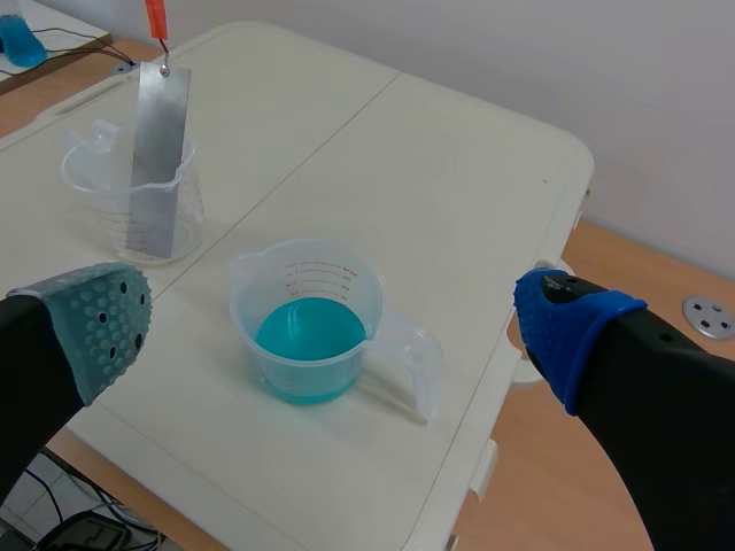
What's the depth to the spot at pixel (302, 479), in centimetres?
About 29.0 cm

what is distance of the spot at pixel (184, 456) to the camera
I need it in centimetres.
About 29.0 cm

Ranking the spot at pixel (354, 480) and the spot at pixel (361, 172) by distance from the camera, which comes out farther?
The spot at pixel (361, 172)

